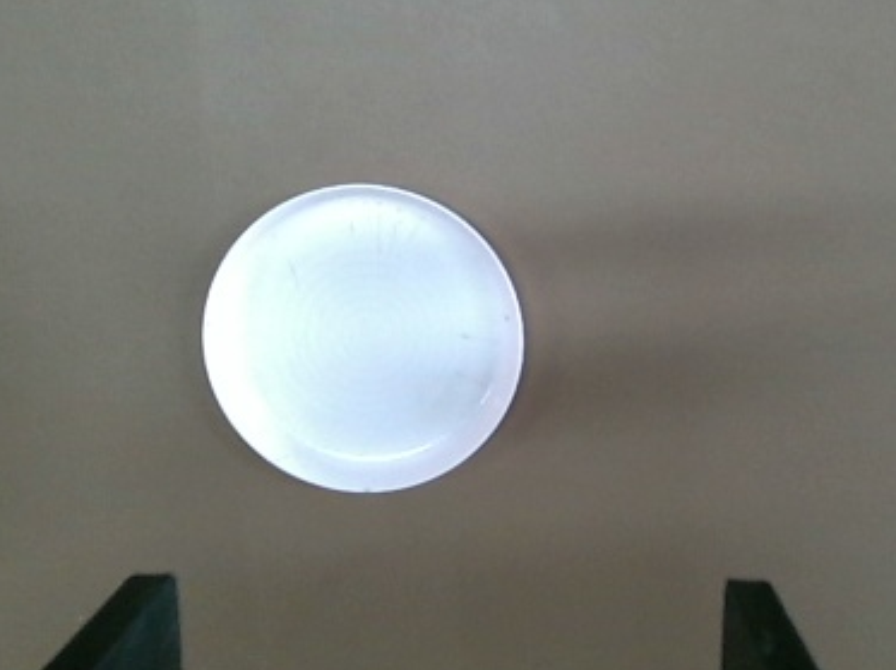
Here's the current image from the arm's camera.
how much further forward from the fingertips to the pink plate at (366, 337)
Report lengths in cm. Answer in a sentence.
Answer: Along the tool axis, the pink plate at (366, 337) sits beyond the tool tip by 39.0cm.
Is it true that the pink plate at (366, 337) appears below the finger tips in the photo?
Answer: No.
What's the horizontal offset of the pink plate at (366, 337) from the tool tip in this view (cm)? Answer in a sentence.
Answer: Relative to the jaws, the side-to-side position of the pink plate at (366, 337) is 7.8cm to the left.
